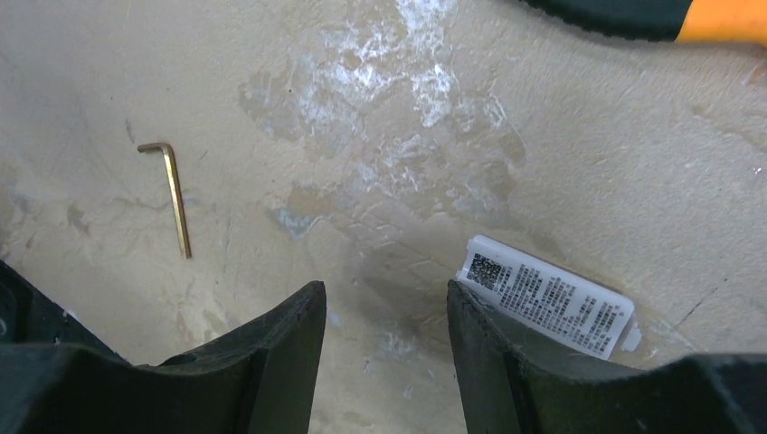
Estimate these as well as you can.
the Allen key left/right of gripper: left
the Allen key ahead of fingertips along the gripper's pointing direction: 83mm
